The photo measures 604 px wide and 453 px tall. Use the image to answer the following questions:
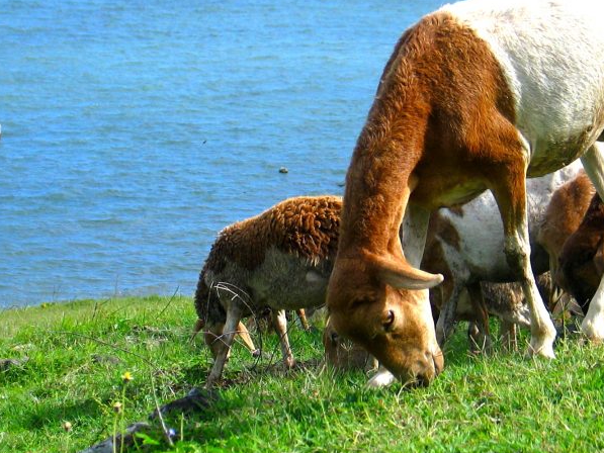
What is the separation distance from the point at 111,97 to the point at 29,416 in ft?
106

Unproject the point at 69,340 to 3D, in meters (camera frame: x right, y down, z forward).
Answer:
(-2.43, 1.19, 13.40)

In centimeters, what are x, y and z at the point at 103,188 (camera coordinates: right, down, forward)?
(-498, -95, 3215)

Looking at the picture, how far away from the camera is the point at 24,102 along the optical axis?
41.5m

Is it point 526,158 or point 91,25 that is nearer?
point 526,158

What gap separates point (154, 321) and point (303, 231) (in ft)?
13.7

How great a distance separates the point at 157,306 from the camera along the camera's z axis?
16570 mm

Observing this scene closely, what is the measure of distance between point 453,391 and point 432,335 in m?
0.35

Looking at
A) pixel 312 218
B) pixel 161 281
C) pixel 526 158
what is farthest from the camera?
pixel 161 281

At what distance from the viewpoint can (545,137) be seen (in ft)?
27.2

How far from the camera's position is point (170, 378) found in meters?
10.4

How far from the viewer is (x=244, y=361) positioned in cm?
1093

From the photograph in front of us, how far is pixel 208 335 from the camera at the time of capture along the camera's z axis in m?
11.0

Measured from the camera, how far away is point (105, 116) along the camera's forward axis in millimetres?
39180

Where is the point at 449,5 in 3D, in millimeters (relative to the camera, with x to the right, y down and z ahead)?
(964, -1442, 8327)

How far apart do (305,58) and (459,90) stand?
125 feet

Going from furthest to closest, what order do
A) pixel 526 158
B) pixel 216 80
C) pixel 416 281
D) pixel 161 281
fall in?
pixel 216 80 → pixel 161 281 → pixel 526 158 → pixel 416 281

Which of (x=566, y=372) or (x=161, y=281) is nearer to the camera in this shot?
(x=566, y=372)

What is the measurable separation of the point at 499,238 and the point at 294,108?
28.6 m

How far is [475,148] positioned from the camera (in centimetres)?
762

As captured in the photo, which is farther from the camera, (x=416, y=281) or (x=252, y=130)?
(x=252, y=130)

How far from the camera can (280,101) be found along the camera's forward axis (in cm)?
3941

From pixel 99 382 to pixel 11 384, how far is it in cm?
135
